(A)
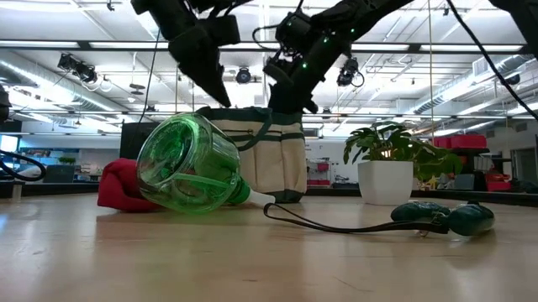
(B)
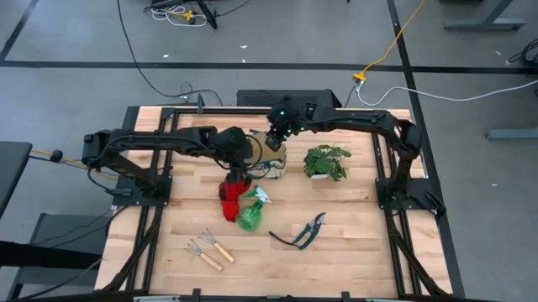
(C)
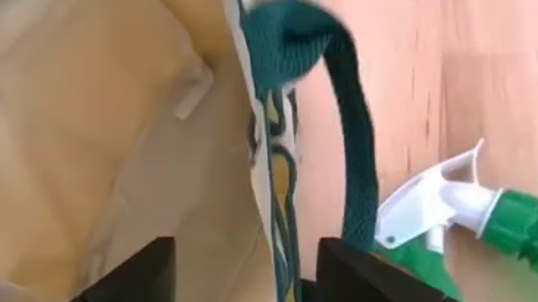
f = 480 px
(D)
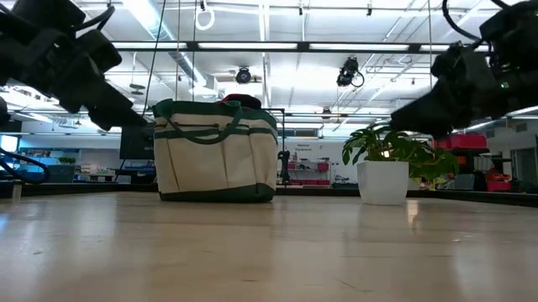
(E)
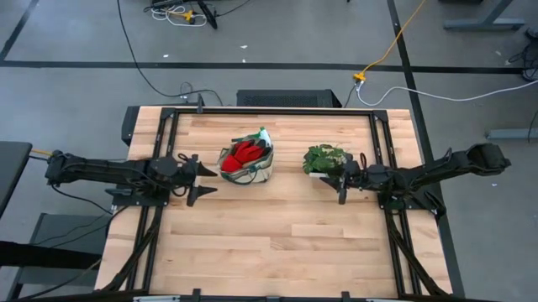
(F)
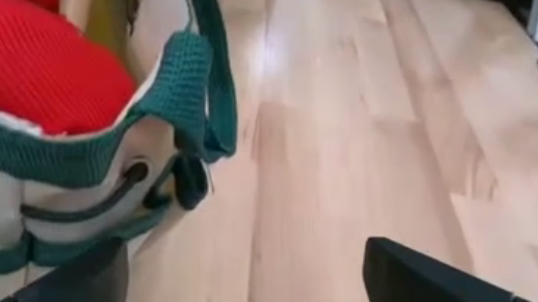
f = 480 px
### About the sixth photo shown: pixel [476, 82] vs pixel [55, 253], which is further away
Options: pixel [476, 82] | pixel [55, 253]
pixel [476, 82]

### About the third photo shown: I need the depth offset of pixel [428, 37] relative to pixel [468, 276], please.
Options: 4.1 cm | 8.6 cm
4.1 cm

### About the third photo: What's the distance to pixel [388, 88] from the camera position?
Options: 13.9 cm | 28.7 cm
28.7 cm

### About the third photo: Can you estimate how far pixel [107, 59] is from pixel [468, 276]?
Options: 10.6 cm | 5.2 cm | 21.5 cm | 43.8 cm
21.5 cm

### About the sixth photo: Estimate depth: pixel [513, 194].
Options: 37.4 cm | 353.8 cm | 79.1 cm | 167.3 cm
37.4 cm

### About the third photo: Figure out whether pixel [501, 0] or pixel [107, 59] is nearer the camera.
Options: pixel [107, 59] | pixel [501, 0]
pixel [107, 59]

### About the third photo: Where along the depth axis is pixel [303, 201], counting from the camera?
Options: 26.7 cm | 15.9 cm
26.7 cm

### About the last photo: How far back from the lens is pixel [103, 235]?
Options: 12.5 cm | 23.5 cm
12.5 cm

